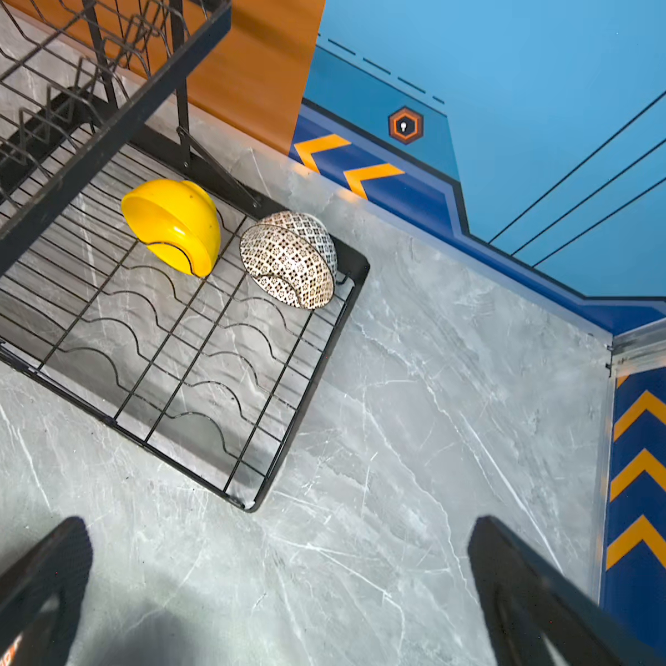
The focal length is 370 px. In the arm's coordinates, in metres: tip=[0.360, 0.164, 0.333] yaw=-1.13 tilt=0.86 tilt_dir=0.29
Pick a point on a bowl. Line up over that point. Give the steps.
Bowl: pixel (289, 269)
Going straight down, the gripper lands at: (230, 494)
Error right in the picture: about 0.049 m
Error up in the picture: about 0.199 m
Picture right, in the arm's axes = (cos(yaw), sin(yaw)) = (cos(-1.13), sin(-1.13)) = (0.427, -0.904)
Picture up, in the arm's axes = (-sin(yaw), cos(yaw)) = (0.904, 0.427)
Move = error right * picture right + error up * picture up = 0.049 * (0.427, -0.904) + 0.199 * (0.904, 0.427) = (0.201, 0.041) m
Goal = tip + move = (0.360, 0.164) + (0.201, 0.041) = (0.561, 0.205) m
Distance to move = sqrt(0.201^2 + 0.041^2) = 0.205 m
Lined up before the move (within 0.02 m)? 0.205 >= 0.02, so no
